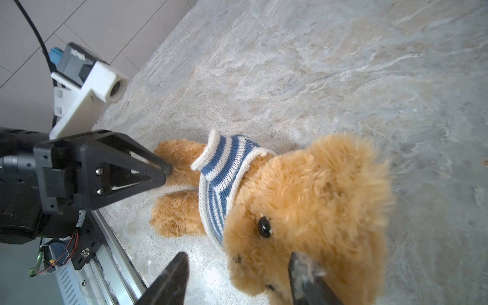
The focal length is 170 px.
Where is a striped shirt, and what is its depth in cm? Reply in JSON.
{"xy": [227, 156], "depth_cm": 17.3}
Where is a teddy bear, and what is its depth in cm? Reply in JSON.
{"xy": [309, 200], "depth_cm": 9.7}
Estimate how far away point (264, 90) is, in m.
0.357
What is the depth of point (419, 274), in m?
0.189
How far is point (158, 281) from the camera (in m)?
0.069
